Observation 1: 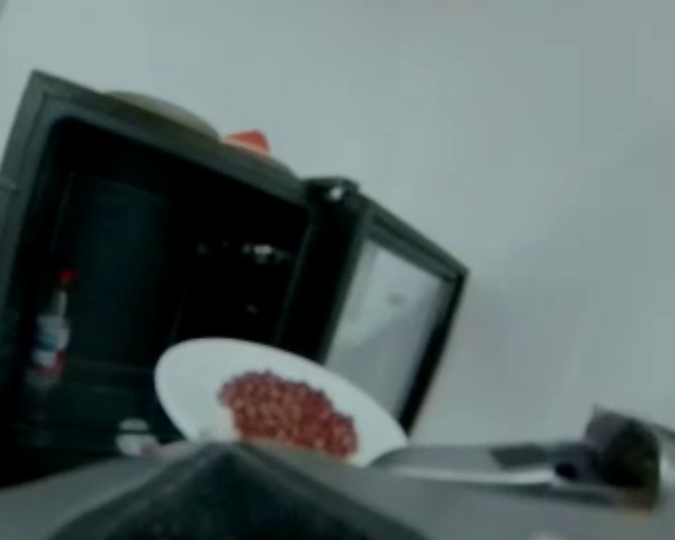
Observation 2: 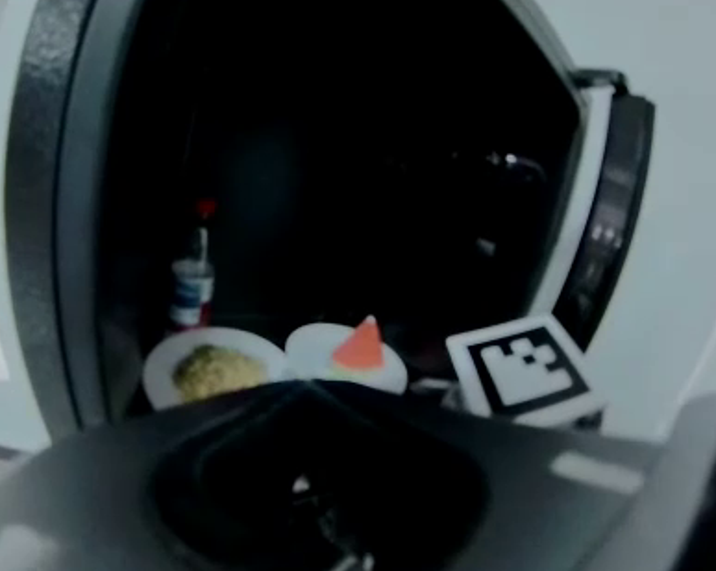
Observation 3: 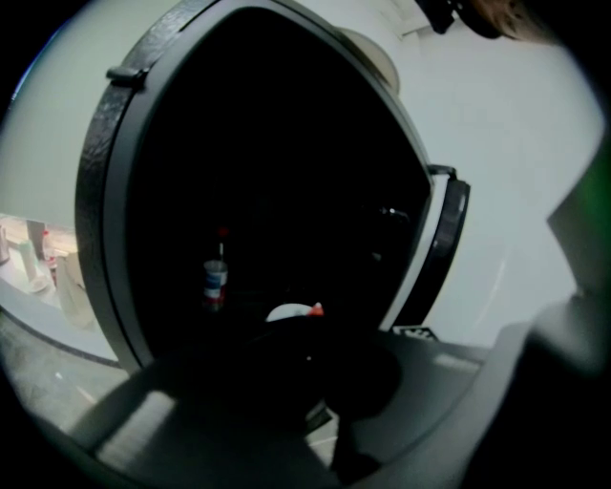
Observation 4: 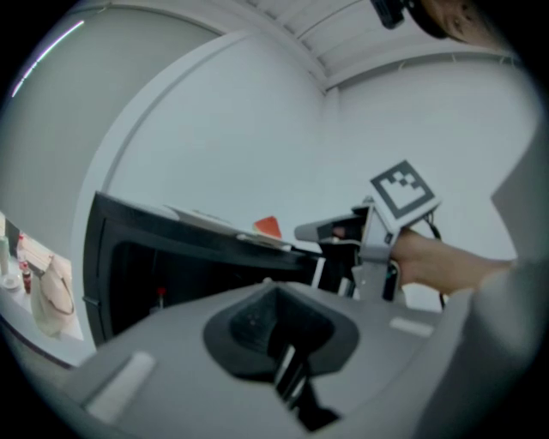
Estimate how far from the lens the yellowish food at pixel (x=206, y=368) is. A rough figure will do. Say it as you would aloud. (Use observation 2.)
Two hundred forty-two millimetres.
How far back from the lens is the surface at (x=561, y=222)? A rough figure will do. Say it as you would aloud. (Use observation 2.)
Two hundred thirty-five millimetres.
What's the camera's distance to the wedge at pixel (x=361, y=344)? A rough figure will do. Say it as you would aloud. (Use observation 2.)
Three hundred twelve millimetres.
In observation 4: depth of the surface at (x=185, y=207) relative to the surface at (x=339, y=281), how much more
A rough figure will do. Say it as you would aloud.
One hundred eighty-one millimetres.
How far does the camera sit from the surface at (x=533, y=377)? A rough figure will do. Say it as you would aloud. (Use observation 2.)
One hundred twenty-five millimetres.
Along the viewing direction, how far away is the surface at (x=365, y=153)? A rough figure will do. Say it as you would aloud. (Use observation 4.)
Six hundred twenty-five millimetres.
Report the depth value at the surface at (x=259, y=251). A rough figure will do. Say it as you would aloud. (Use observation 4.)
One hundred seventy-nine millimetres.
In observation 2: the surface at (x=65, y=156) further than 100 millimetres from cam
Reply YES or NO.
NO.
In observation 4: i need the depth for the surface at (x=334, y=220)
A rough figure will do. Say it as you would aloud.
One hundred fifty-five millimetres.
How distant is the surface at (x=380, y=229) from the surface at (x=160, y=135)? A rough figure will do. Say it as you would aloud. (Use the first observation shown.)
Two hundred eighty-five millimetres.
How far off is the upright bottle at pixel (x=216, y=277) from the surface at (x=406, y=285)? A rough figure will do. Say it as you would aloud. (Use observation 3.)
Three hundred eighty-nine millimetres.
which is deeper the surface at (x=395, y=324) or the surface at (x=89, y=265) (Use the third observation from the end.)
The surface at (x=395, y=324).
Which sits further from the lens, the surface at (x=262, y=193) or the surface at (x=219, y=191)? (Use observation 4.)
The surface at (x=262, y=193).
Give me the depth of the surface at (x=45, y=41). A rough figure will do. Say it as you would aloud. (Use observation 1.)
Four hundred six millimetres.
